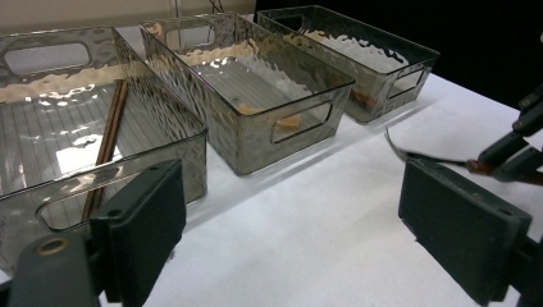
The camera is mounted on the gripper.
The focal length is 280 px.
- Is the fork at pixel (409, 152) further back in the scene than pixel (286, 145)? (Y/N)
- Y
